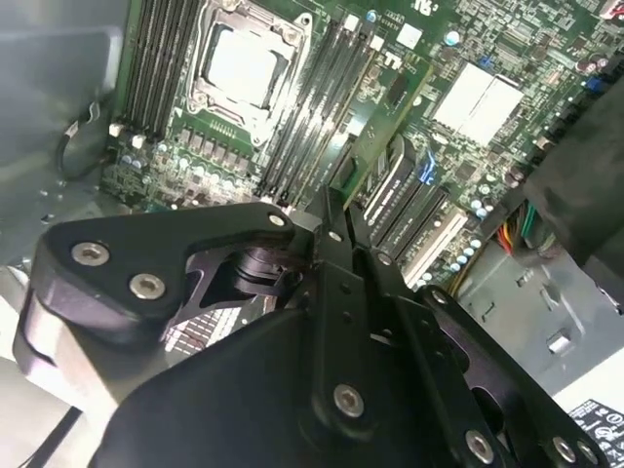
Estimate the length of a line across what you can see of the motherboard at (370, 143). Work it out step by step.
Physical size: about 34.7 cm
Edge pixels: (107, 143), (548, 143)
Size in the image = 548 - 107 = 441 px
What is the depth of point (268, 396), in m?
0.07
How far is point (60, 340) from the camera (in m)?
0.07
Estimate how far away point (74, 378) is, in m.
0.07
